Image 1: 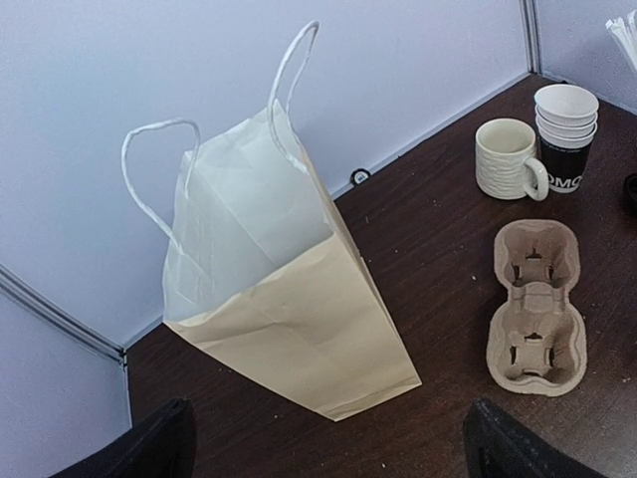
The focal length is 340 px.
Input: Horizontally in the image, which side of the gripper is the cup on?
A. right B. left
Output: A
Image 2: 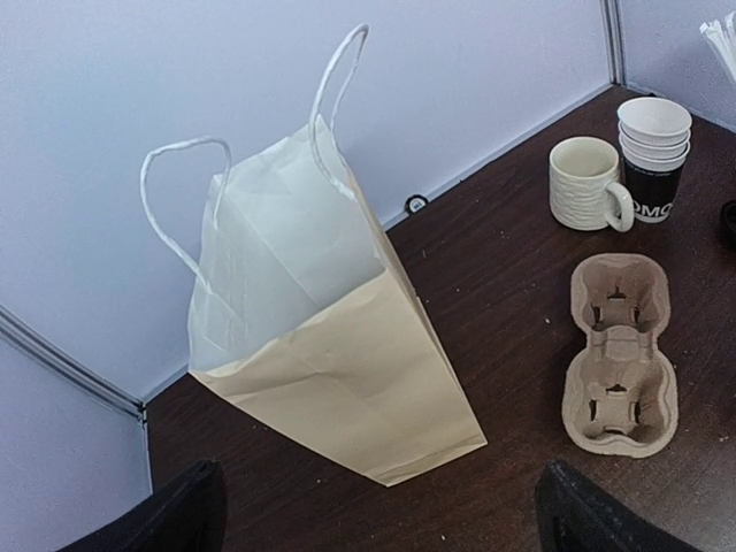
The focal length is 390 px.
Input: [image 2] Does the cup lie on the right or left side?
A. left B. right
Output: B
